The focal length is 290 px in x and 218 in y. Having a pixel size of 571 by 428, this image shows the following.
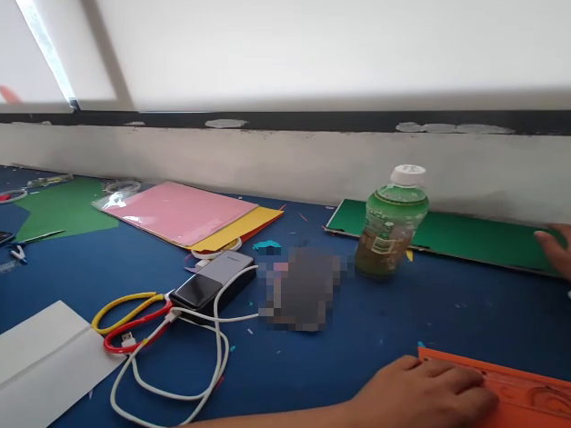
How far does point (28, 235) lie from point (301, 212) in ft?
1.95

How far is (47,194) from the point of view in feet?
2.33

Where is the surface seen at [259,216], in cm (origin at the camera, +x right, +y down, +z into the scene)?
(-5.7, 0.7, 60.2)

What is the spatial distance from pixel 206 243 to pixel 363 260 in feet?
0.84

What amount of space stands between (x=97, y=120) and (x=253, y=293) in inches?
29.64

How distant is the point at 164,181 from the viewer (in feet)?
2.59

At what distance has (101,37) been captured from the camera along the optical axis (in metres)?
0.54

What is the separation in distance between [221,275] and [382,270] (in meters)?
0.23

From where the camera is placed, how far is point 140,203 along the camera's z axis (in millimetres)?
650

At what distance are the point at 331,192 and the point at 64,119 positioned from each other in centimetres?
82.2

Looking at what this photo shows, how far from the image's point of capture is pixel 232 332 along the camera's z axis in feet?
1.18

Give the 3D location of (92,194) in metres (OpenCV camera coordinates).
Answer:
(-0.525, -0.070, 0.699)

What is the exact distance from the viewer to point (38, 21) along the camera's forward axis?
53.8 centimetres

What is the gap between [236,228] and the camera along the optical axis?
54.7 centimetres

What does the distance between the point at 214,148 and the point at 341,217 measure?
353 millimetres

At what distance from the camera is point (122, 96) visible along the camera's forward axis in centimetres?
64.1

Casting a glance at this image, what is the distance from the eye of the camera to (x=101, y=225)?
56.1cm

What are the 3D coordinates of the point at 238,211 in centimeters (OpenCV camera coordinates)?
(-10.4, -0.8, 62.0)
